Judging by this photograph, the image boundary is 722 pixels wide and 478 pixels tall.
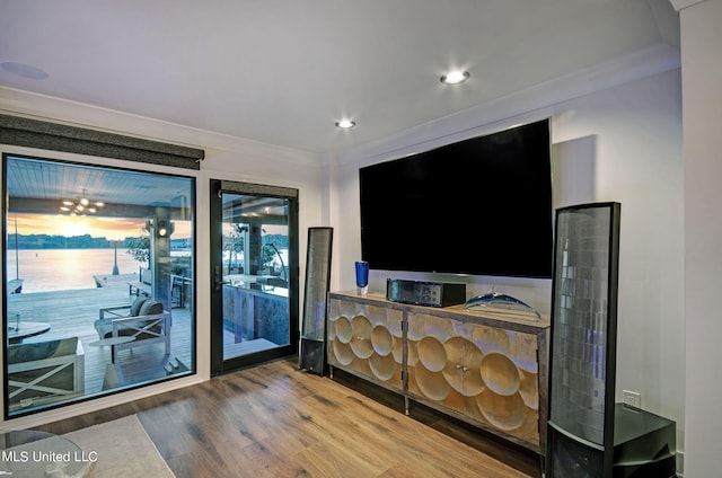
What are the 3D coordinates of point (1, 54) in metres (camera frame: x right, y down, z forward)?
(-1.98, -1.02, 1.94)

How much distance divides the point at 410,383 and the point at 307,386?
3.51 feet

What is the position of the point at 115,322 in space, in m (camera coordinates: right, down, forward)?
(-2.13, 0.73, 3.06)

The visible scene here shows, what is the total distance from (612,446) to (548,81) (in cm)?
214

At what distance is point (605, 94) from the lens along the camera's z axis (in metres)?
2.20

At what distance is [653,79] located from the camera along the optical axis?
2016 millimetres

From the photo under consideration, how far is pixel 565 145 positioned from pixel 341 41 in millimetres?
1621

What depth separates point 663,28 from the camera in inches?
67.3

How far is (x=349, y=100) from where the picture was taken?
2633 mm

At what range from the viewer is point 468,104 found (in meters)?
2.73

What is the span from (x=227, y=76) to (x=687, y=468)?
2924 mm

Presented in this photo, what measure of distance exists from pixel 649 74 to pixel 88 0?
2.87 metres

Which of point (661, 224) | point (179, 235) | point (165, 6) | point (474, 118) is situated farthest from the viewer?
point (179, 235)

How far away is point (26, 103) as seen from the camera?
2.48 metres

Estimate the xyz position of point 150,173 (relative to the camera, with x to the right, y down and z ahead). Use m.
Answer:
(-1.88, -0.59, 3.15)

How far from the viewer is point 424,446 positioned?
90.4 inches

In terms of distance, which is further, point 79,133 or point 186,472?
point 79,133

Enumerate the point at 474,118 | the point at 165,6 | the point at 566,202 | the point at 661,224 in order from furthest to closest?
the point at 474,118, the point at 566,202, the point at 661,224, the point at 165,6

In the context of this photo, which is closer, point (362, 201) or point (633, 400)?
point (633, 400)

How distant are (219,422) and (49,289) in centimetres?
167

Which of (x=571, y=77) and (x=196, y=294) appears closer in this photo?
(x=571, y=77)

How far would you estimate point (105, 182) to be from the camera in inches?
117

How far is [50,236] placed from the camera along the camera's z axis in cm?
271
